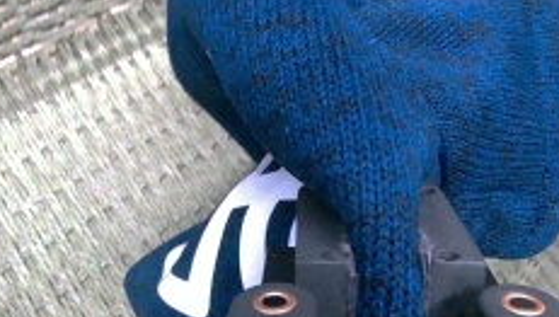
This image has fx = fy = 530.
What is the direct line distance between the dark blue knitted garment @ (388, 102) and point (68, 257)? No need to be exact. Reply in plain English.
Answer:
Roughly 215 millimetres.
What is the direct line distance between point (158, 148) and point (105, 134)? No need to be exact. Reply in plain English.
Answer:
Roughly 32 millimetres.
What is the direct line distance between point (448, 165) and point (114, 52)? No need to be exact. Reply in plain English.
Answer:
Roughly 255 millimetres.
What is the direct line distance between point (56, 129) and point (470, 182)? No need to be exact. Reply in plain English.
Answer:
Roughly 244 millimetres.
